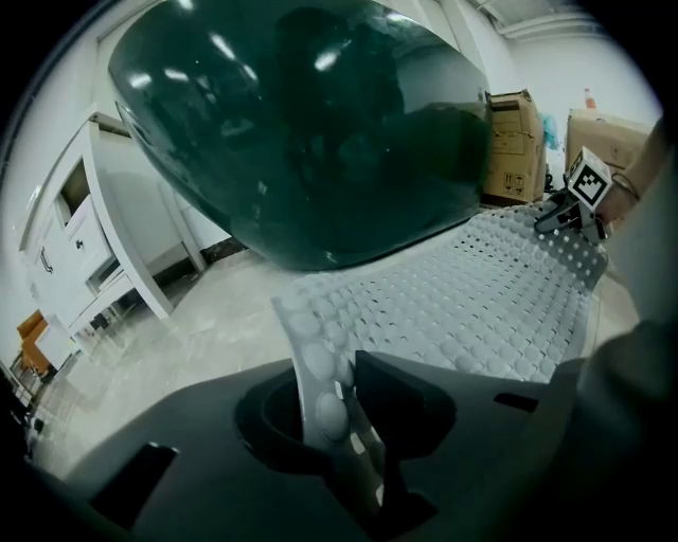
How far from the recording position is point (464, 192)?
38.7 cm

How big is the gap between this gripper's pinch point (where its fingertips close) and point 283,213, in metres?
0.245

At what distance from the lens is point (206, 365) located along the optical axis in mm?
221

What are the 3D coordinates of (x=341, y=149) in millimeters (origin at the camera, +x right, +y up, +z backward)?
(4, 190, -211)

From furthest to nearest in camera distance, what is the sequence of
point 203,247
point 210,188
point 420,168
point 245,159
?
point 203,247
point 420,168
point 210,188
point 245,159

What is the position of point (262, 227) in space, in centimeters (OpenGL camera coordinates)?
(-15.1, 8.9, -29.0)

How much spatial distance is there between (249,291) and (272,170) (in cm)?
32.7

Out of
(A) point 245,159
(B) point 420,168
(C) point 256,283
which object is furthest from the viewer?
(C) point 256,283

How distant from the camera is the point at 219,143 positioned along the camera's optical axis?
16.0 cm

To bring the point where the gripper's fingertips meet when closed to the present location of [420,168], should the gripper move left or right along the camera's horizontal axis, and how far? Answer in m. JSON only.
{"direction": "right", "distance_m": 0.161}

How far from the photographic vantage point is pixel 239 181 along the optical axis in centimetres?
21.4

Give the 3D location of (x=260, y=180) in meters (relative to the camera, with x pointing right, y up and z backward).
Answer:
(-0.124, 0.145, -0.217)

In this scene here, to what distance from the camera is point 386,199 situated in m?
0.297

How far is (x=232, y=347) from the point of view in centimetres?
25.1

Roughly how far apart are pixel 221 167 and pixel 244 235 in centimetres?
15.4

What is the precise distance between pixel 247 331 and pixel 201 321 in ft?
0.629

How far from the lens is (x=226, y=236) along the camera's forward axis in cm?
76.2

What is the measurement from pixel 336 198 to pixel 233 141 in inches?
7.25

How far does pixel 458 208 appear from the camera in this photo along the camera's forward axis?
0.414m

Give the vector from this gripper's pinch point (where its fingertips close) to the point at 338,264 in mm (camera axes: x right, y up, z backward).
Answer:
(-9, 73, -261)

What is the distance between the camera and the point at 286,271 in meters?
0.462

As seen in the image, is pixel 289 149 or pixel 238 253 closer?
pixel 289 149

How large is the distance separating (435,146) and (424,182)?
0.277 ft

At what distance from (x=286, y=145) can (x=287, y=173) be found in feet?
0.134

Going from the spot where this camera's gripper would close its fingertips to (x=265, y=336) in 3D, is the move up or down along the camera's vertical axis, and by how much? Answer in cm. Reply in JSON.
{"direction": "down", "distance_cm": 6.2}

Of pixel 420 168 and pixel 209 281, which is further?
pixel 209 281

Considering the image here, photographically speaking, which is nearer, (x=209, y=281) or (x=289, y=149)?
(x=289, y=149)
